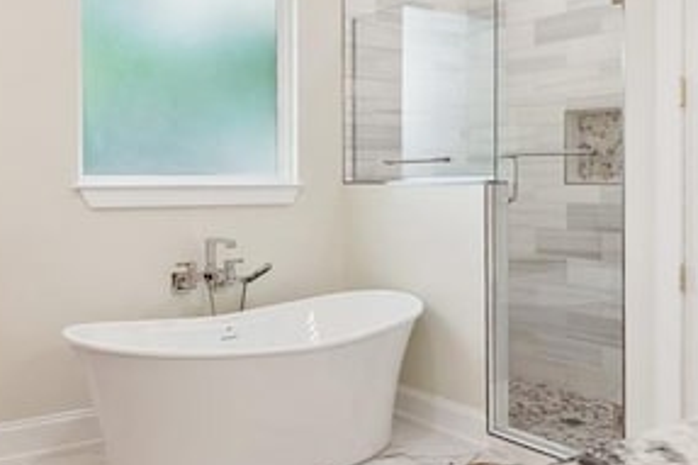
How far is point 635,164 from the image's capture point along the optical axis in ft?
8.48

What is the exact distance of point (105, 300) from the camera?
3338 millimetres

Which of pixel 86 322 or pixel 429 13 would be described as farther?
pixel 429 13

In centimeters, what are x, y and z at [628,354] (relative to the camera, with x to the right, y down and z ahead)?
(94, 40, 267)

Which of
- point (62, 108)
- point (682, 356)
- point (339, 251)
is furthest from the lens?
point (339, 251)

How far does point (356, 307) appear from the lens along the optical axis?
3670 millimetres

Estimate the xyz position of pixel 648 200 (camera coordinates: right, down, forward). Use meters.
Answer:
(0.98, -0.11, 2.55)

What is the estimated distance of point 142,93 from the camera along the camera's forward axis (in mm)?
3521

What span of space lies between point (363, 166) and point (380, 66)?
0.54m

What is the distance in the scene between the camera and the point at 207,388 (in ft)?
8.92

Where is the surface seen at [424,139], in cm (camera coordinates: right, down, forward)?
(40, -50, 416)

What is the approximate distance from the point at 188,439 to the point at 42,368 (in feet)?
2.79

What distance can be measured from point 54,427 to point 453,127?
2.36m

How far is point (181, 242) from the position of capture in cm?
353

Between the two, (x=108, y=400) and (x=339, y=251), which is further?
(x=339, y=251)

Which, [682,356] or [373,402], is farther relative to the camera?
[373,402]

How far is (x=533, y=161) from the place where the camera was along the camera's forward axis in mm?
3624

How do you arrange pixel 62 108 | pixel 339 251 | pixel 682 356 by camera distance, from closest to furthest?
pixel 682 356 < pixel 62 108 < pixel 339 251

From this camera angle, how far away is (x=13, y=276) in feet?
10.2

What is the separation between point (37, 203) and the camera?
124 inches

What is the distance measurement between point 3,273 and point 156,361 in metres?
0.87

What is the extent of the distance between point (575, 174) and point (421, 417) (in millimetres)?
1307

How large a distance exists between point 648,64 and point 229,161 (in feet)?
6.54
